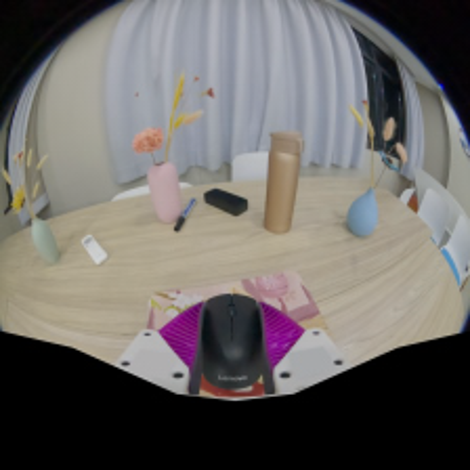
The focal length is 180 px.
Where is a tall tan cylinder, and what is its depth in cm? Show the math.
Location: (282, 181)
Endpoints: (266, 181), (296, 184)
Apparent size = sqrt((296 - 266)^2 + (184 - 181)^2) = 30 px
Physical size: about 5.7 cm
Distance from the camera = focal length * physical size / apparent size = 180 * 5.7 / 30 = 34.2 cm
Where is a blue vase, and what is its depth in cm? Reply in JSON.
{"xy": [364, 212], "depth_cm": 34.1}
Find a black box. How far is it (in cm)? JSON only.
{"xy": [225, 202], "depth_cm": 45.9}
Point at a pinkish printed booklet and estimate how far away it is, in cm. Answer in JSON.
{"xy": [282, 294], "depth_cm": 27.2}
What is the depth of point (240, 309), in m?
0.134
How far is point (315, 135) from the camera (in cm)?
94.4
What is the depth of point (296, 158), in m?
0.300
